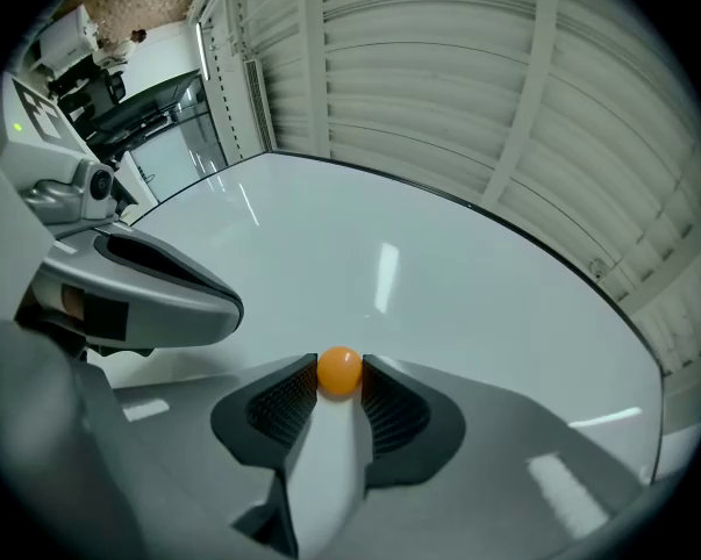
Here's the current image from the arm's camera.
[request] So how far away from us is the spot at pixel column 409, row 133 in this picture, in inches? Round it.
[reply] 45 inches from the camera.
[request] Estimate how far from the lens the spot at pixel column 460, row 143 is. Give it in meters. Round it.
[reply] Maybe 0.95 meters.
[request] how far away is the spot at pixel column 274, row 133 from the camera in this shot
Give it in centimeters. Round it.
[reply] I'd say 204 centimeters.
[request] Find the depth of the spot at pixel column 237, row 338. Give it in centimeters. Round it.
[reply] Somewhere near 12 centimeters.
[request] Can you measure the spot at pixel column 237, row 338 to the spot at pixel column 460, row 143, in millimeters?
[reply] Approximately 1589 millimeters.
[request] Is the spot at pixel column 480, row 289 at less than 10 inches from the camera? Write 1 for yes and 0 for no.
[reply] 1
